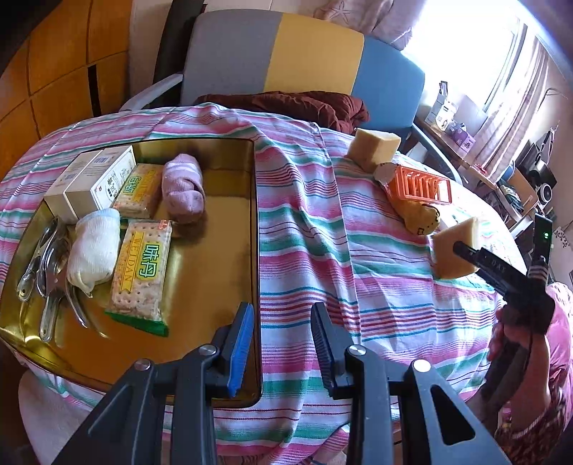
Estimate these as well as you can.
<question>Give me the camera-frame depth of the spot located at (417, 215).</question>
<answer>roughly 27.9 centimetres</answer>
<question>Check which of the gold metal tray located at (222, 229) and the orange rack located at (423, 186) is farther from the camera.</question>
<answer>the orange rack</answer>
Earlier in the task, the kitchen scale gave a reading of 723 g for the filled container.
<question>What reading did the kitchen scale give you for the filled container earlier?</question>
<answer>The scale read 723 g.</answer>
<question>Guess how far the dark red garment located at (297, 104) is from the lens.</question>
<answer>roughly 55.4 centimetres</answer>
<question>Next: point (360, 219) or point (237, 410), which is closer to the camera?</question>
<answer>point (237, 410)</answer>
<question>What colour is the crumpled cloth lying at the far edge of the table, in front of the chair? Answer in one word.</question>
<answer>Maroon</answer>
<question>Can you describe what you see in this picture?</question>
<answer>A table covered with a striped cloth holds a gold-coloured tray of packets, boxes, rolled fabric and metal utensils, with a few more objects to the right, a chair behind, and black gripper fingers in the foreground.</answer>
